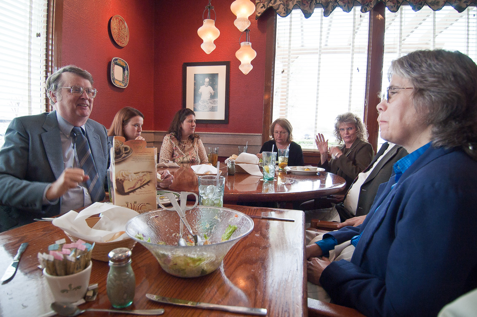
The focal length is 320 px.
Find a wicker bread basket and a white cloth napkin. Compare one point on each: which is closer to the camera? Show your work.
Wicker bread basket: pixel (103, 246), depth: about 70.5 cm
White cloth napkin: pixel (101, 227), depth: about 80.4 cm
Depths: 70.5 < 80.4
Answer: wicker bread basket
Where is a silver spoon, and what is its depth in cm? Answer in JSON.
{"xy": [77, 311], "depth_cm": 55.0}
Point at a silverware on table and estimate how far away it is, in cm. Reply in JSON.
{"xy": [208, 305], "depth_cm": 58.1}
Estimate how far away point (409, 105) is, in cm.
91.6
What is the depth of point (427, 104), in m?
0.879
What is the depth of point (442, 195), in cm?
69.5
